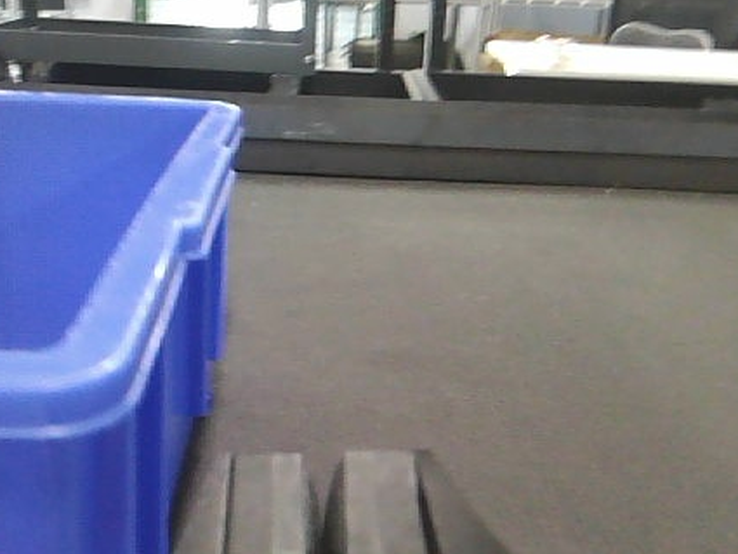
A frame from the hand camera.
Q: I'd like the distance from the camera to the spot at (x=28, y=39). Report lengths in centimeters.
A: Around 164.3 centimeters.
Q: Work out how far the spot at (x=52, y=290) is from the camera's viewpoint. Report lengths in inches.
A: Roughly 20.7 inches from the viewpoint.
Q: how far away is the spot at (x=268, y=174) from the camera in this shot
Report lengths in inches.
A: The camera is 40.3 inches from the spot at (x=268, y=174).
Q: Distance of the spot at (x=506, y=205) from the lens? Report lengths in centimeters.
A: I'd say 93.8 centimeters.
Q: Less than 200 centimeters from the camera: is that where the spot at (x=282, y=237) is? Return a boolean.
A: true
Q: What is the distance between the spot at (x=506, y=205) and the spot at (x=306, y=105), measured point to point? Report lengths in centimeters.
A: Somewhere around 25.6 centimeters.
